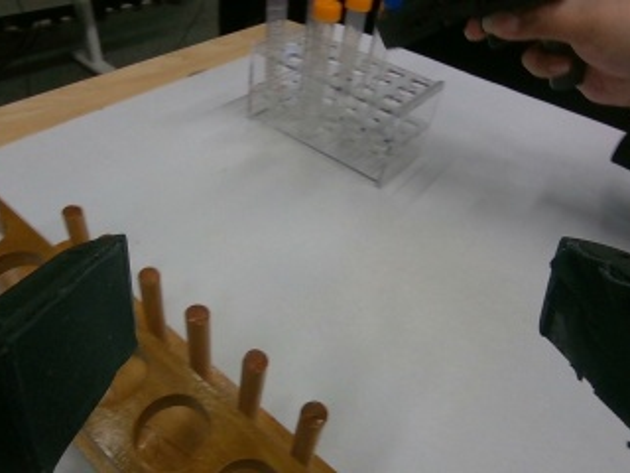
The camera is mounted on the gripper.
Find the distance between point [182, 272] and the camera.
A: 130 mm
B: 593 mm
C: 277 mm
C
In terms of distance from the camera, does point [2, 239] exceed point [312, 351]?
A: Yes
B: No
B
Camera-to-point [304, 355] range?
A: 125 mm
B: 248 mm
B
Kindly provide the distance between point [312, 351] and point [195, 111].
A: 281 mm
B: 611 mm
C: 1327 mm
A
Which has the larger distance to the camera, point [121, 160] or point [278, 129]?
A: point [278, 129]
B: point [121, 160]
A
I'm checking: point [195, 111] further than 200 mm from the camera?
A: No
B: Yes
B
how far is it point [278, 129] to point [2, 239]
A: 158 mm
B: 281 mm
B
